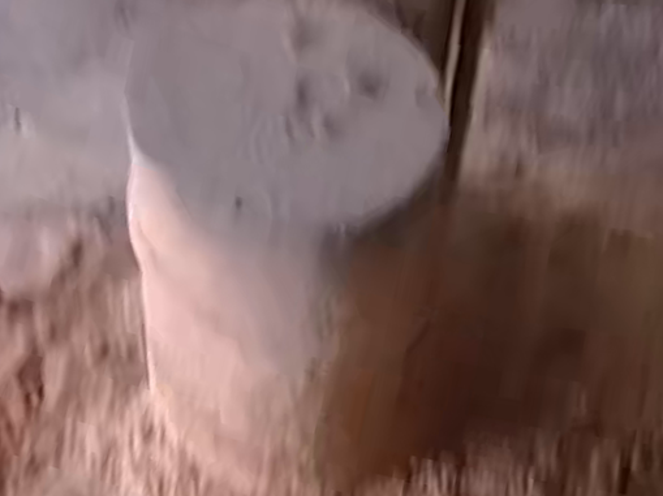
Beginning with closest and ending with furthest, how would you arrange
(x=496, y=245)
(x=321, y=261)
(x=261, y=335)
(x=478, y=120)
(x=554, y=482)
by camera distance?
1. (x=321, y=261)
2. (x=261, y=335)
3. (x=554, y=482)
4. (x=496, y=245)
5. (x=478, y=120)

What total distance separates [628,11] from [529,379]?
3.540 feet

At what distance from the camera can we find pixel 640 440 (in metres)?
1.442

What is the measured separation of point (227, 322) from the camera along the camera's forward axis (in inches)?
38.46

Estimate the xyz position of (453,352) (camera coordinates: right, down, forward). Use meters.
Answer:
(0.181, 0.155, 1.402)

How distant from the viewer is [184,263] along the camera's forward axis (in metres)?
0.932

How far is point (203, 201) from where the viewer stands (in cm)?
85.2

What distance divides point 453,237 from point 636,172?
0.497m

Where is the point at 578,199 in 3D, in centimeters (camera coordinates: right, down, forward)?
(44.5, -8.5, 173.2)

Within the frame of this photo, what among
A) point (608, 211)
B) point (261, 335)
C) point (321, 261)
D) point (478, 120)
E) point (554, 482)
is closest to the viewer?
point (321, 261)

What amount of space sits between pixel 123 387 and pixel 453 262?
1.836 ft

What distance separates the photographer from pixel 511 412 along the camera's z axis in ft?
4.621

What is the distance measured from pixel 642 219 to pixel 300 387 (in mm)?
902

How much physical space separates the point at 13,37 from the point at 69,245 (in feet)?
1.970

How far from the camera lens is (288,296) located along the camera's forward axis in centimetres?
91.6

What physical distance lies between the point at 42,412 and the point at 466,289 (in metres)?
0.698

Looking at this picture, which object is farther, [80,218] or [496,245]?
[80,218]

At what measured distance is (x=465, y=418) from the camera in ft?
4.524

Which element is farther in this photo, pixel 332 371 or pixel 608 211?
pixel 608 211

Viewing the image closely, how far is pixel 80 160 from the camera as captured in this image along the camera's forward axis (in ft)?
6.269

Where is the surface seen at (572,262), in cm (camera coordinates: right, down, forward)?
(39.2, 2.5, 156.2)

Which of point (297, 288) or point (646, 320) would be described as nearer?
point (297, 288)

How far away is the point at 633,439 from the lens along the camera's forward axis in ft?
4.731
